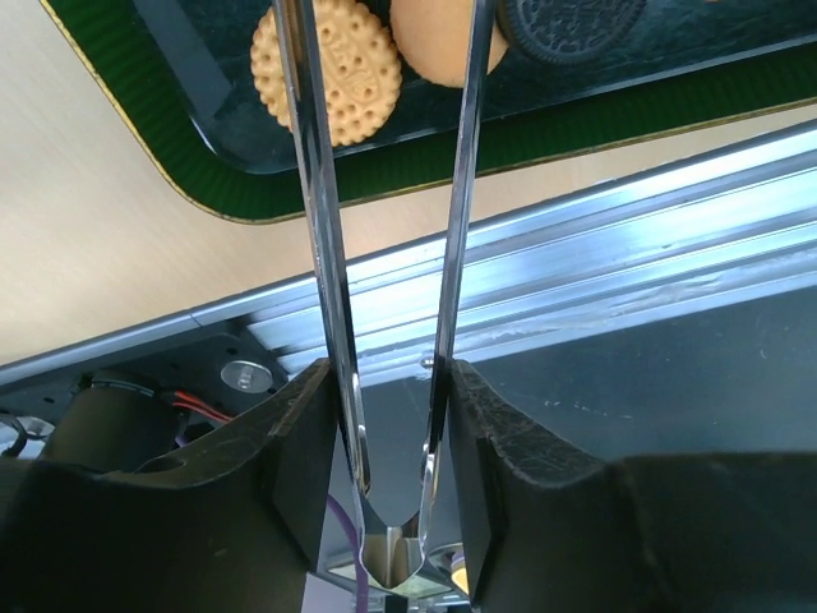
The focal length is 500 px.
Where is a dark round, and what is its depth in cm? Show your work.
Pixel: (554, 31)
Opposite edges: (503, 32), (627, 32)
Apparent size = 627 − 503 = 124 px
Physical size ≈ 3.6 cm
Depth = focal length × physical size / apparent size = 500 × 3.6 / 124 = 14.5 cm
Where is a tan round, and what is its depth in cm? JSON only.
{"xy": [359, 54], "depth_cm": 15.2}
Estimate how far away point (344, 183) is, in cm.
18.6
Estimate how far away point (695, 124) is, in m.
0.16
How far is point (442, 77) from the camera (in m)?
0.15
